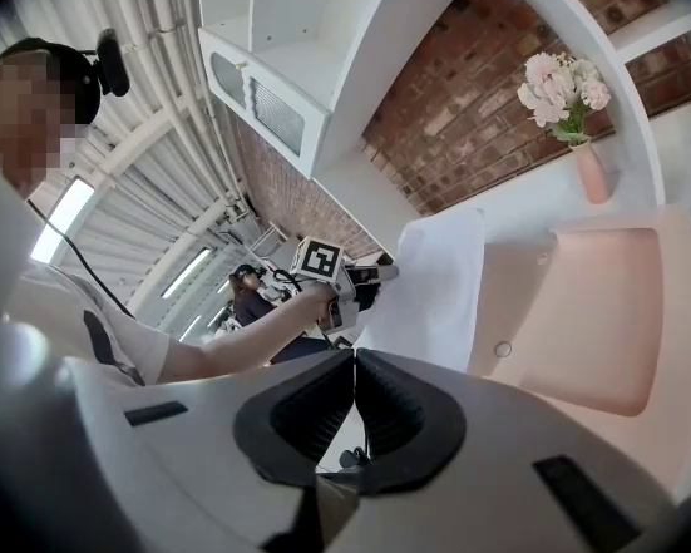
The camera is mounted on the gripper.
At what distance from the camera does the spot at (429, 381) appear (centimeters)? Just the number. 7.2
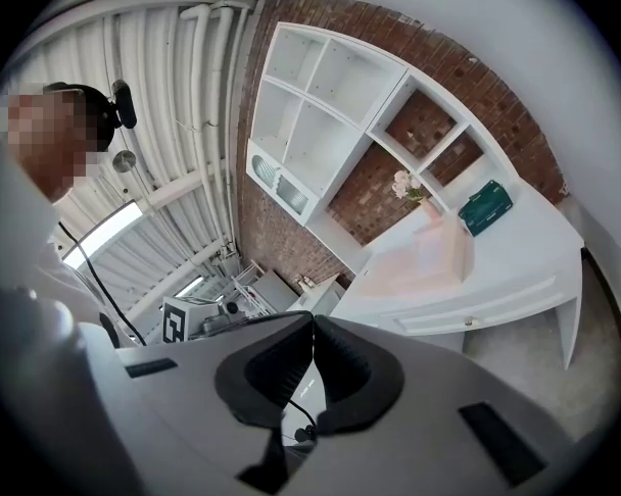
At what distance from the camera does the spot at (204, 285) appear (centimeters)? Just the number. 384.8
